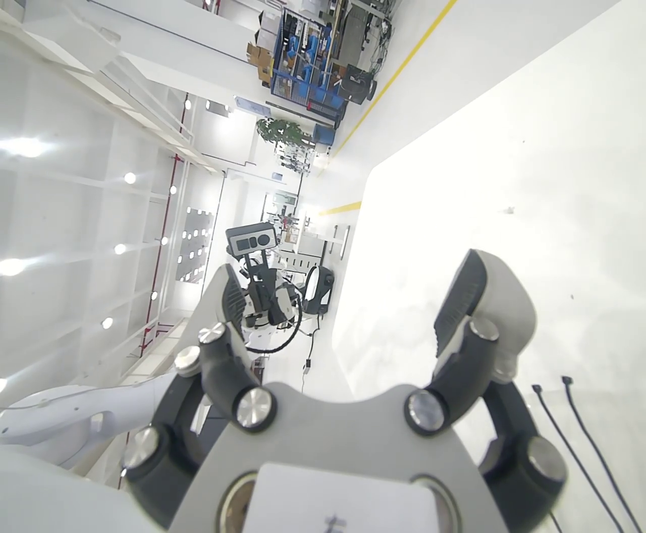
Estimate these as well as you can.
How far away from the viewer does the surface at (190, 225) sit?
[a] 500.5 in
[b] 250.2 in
b
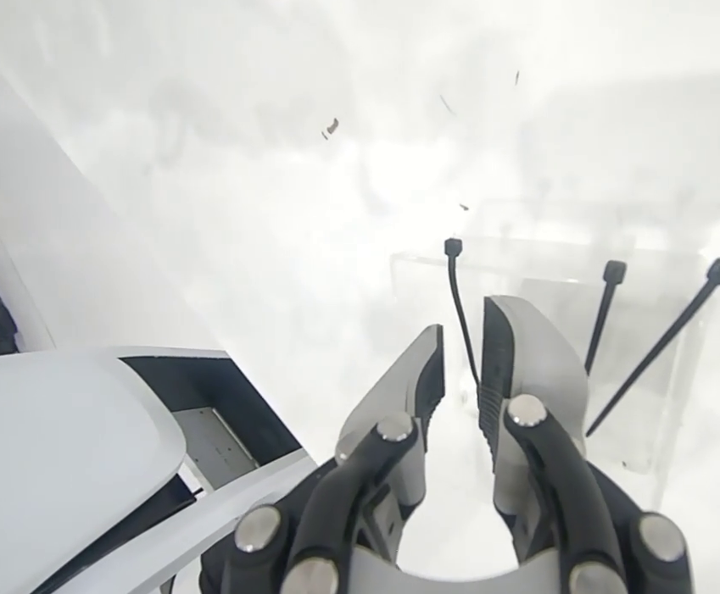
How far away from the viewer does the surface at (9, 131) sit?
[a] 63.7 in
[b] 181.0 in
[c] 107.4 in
c
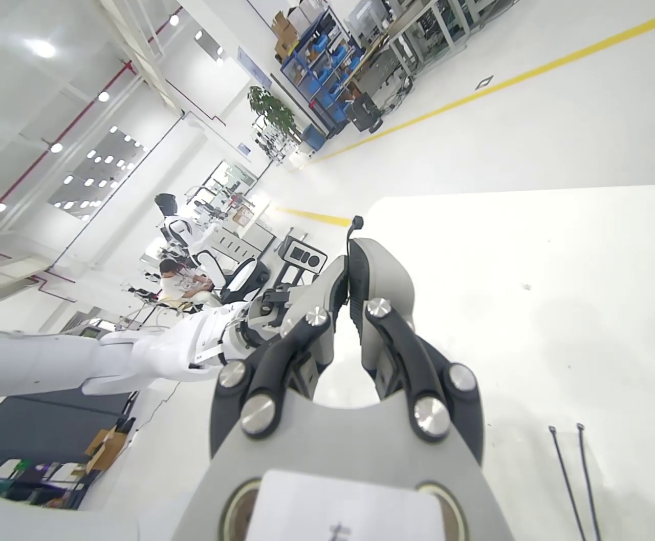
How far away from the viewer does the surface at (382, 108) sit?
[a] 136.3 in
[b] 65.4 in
a
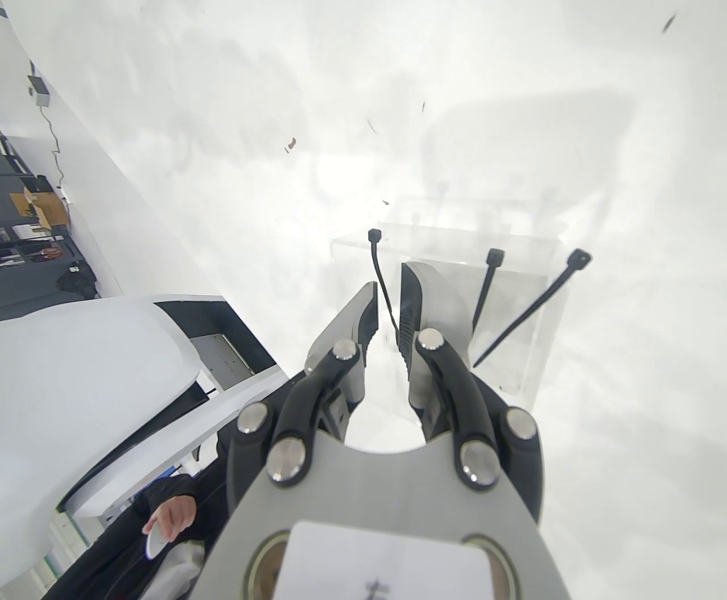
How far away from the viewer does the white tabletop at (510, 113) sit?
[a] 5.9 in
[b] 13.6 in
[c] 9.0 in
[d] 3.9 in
d
